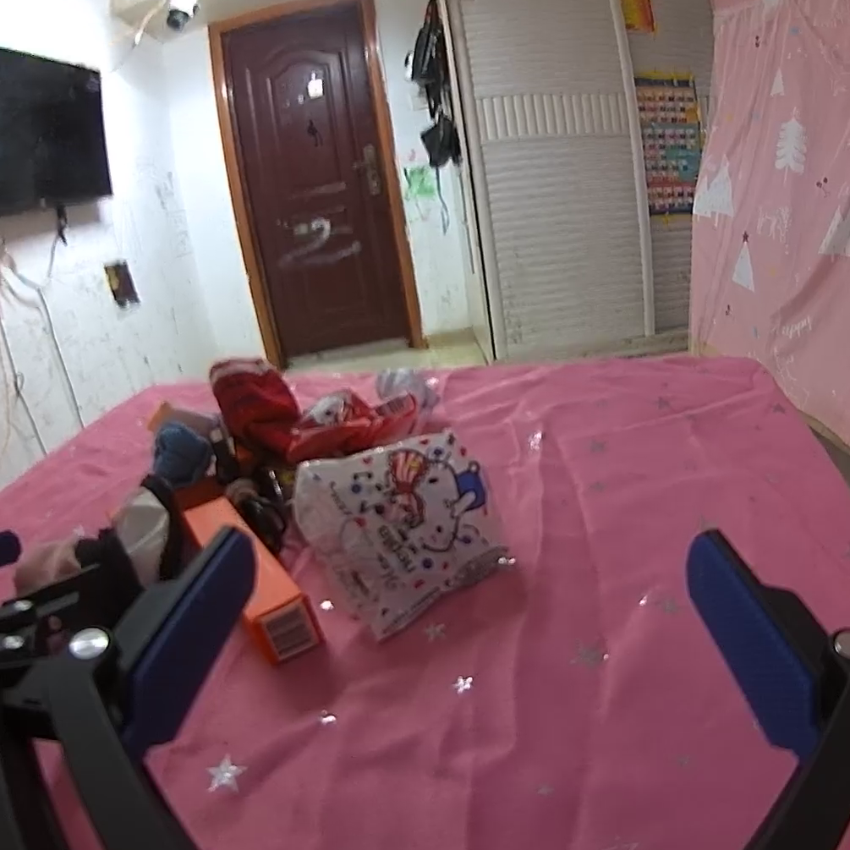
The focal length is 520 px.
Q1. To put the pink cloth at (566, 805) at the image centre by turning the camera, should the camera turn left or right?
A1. right

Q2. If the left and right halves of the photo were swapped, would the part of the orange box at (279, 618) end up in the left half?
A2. no

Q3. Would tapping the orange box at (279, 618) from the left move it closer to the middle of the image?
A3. yes

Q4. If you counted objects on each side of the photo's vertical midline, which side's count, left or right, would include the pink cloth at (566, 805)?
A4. right

